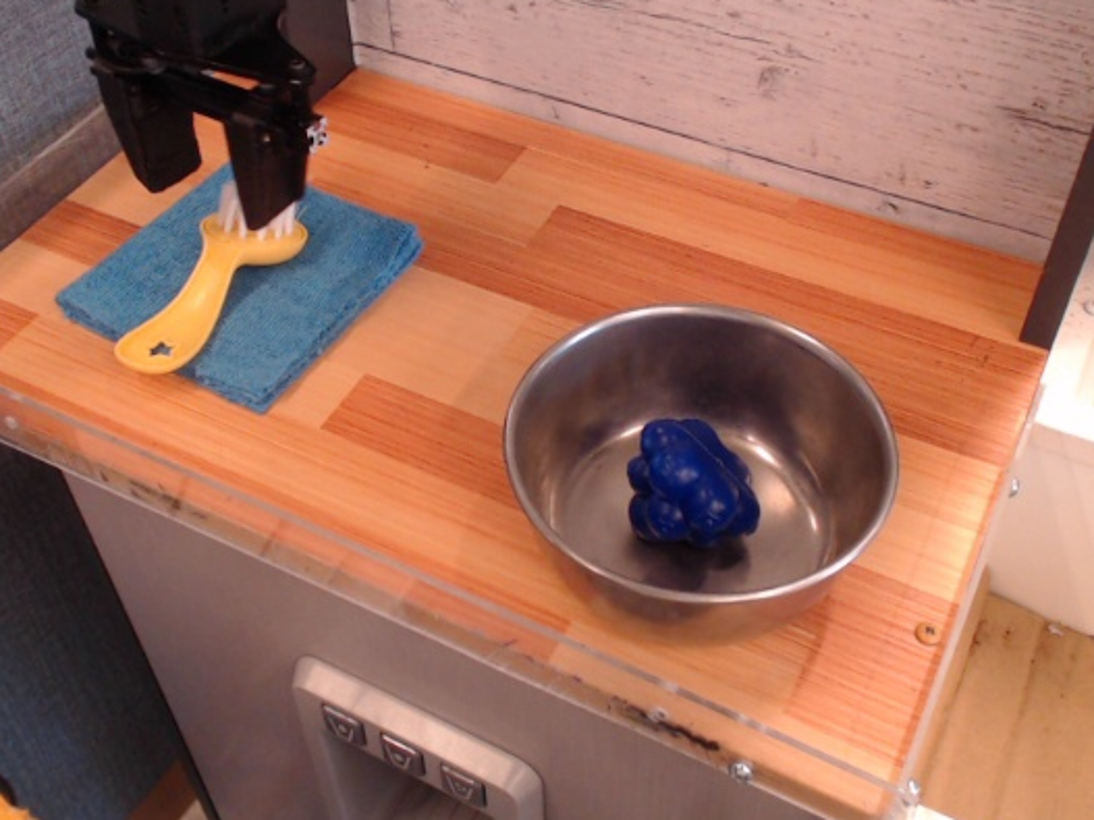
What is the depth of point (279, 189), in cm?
45.2
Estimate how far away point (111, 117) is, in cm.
45.3
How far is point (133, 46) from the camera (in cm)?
44.3
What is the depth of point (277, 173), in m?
0.447
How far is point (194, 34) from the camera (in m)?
0.409
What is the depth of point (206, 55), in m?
0.416
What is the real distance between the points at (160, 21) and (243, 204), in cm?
6.7
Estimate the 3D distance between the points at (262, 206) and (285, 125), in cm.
3.4
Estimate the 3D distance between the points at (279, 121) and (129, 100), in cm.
6.4
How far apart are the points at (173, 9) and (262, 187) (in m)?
0.065
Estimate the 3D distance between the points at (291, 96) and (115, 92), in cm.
7.5
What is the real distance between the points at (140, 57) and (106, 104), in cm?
2.1
